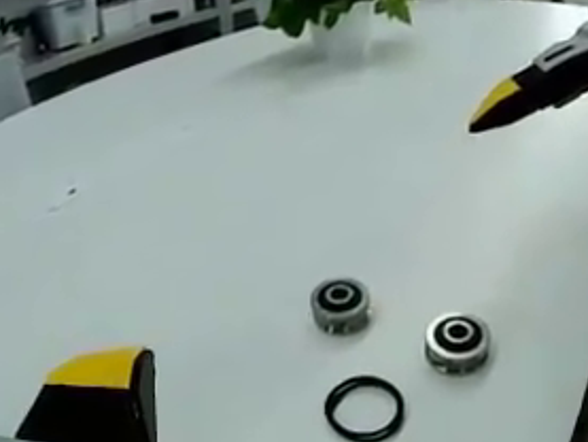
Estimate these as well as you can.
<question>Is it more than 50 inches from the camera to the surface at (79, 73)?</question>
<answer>yes</answer>
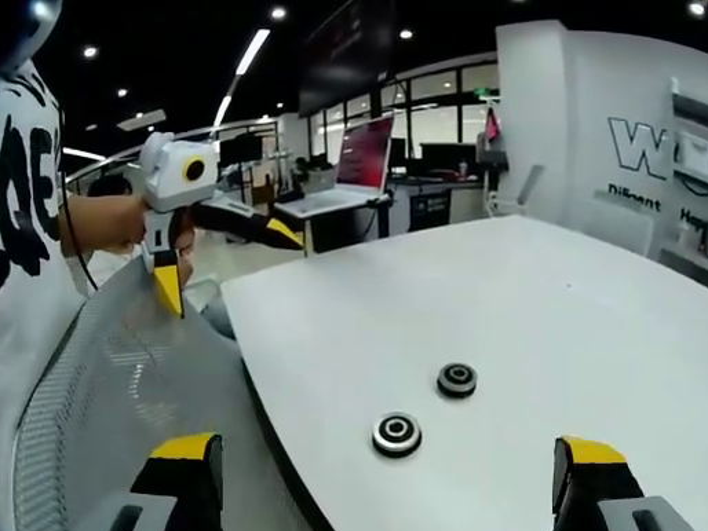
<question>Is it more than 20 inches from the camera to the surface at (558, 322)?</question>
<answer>no</answer>
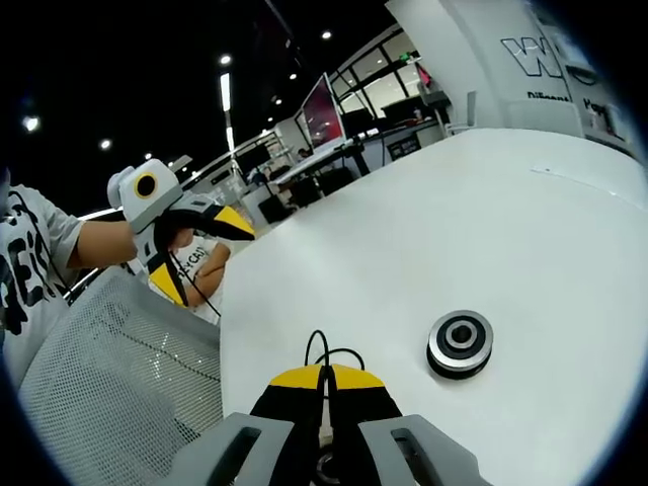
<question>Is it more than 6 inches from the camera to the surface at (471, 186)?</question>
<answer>yes</answer>
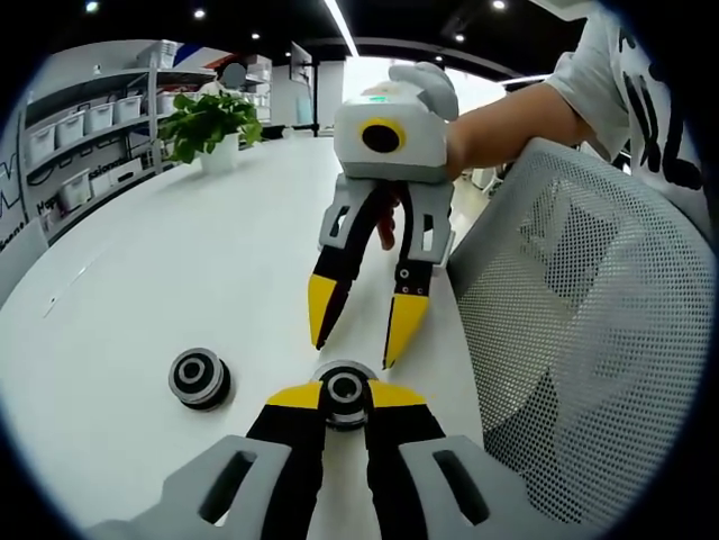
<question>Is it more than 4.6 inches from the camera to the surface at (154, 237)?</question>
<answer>yes</answer>
